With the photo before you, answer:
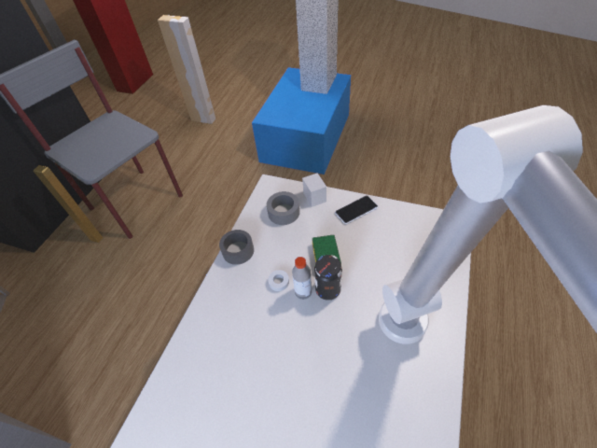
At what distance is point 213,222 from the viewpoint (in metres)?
2.138

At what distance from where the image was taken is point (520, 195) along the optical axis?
422 millimetres

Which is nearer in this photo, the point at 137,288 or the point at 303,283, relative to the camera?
the point at 303,283

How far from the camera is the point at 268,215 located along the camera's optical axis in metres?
1.270

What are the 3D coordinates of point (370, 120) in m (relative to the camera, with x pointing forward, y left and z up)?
(2.646, -0.512, 0.731)

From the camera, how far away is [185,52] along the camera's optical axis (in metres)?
2.332

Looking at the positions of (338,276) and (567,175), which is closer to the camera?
(567,175)

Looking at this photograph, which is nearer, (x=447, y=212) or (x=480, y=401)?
(x=447, y=212)

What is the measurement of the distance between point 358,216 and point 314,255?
22.2 cm

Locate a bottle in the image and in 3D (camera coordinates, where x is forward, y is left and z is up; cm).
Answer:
[301, 278], at (98.6, -0.9, -14.4)

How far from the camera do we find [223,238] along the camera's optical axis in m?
1.171

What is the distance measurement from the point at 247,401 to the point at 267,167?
5.558ft

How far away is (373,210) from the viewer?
4.152 ft

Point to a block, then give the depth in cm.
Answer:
(314, 189), 124.2 cm

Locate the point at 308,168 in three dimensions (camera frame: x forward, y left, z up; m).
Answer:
(2.330, -0.061, 0.346)

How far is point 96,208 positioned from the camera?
226.3cm

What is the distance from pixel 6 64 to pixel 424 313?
2084mm

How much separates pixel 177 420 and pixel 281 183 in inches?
32.20

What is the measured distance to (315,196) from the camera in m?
1.262
